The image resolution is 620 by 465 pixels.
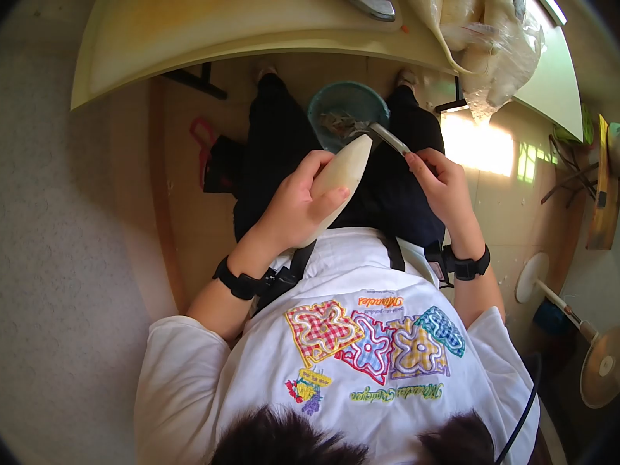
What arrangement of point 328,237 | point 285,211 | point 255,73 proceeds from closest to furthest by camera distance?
point 285,211 < point 328,237 < point 255,73

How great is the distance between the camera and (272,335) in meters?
0.217

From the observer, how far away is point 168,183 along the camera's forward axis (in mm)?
984

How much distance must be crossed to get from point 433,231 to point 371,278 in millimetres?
195

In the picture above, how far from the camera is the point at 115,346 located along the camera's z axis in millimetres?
585

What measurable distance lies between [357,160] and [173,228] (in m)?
1.096

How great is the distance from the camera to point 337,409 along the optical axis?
0.522 feet

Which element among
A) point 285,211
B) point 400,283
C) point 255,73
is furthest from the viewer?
point 255,73

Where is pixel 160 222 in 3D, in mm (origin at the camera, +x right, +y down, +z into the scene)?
(-695, -49, 950)

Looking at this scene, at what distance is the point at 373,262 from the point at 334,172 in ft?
0.465

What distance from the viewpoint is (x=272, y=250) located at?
0.280 meters

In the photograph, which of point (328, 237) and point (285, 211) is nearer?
point (285, 211)

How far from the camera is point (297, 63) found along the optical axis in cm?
73.6

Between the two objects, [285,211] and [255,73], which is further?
[255,73]

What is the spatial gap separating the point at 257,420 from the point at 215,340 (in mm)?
163

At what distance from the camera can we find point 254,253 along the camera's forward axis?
281 millimetres

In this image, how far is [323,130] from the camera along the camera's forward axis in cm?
89.9

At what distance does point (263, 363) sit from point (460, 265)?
0.957 ft

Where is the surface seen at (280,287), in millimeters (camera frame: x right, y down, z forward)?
(-41, 77, 325)

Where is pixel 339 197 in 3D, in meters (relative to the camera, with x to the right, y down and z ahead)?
(0.032, -0.038, 0.252)

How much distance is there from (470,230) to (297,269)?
25.7 centimetres

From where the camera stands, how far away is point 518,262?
117.6cm

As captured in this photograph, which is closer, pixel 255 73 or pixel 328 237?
pixel 328 237
